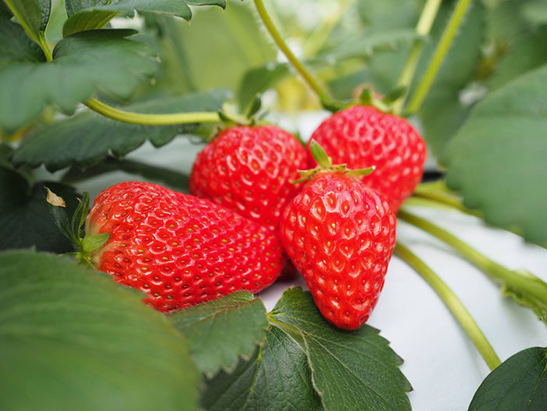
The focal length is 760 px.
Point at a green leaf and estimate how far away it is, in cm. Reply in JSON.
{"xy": [108, 132], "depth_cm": 22.3}
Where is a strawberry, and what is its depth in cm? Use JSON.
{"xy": [180, 246], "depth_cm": 19.1}
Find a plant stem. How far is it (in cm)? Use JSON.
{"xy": [152, 117], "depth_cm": 21.7}
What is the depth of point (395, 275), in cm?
22.1
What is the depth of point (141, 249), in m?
0.187
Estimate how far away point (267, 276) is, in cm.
20.4
